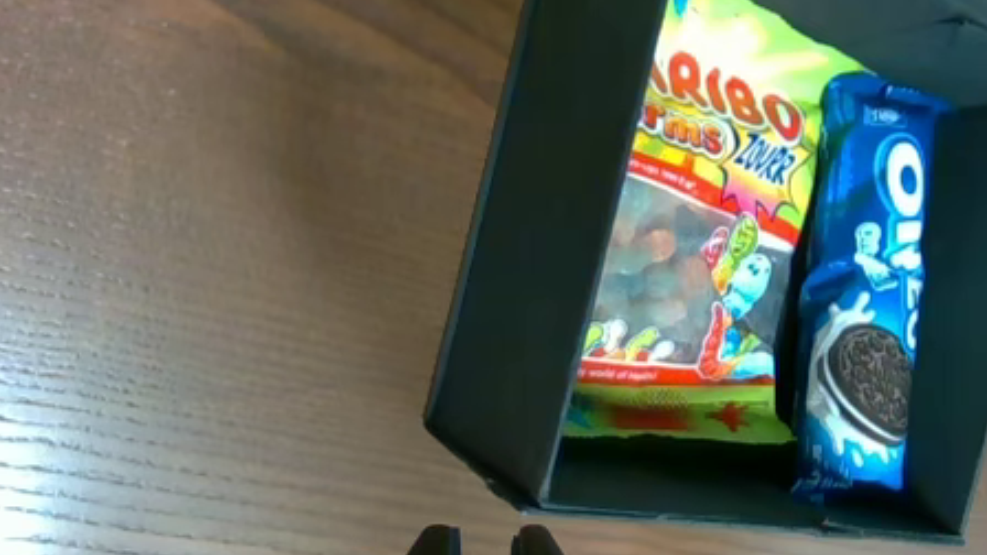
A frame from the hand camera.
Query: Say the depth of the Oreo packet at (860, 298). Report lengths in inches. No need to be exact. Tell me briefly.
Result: The camera is separated from the Oreo packet at (860, 298) by 11 in.
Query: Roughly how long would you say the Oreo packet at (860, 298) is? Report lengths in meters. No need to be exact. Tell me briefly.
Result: At its longest, the Oreo packet at (860, 298) measures roughly 0.17 m.
